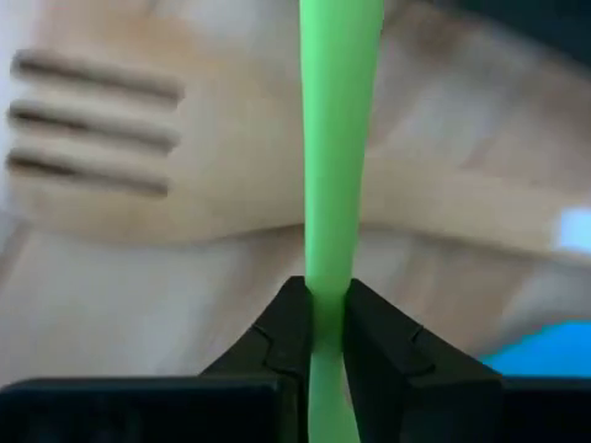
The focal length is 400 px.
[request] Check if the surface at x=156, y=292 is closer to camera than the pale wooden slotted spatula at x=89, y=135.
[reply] no
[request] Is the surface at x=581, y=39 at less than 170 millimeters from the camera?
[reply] yes
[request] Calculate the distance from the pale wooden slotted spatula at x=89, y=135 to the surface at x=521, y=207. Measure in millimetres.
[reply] 123 millimeters
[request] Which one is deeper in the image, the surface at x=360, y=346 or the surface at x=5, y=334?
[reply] the surface at x=5, y=334
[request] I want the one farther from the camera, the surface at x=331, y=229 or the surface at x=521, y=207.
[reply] the surface at x=521, y=207
